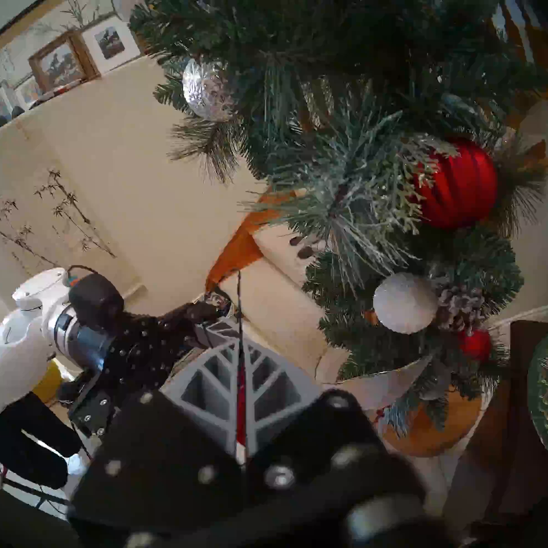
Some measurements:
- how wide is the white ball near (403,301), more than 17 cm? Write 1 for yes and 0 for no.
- 0
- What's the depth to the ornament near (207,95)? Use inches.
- Depth: 10.0 in.
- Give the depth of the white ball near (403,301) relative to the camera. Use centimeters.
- Depth: 26.8 cm.
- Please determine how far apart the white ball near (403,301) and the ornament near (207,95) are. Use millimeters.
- roughly 291 mm
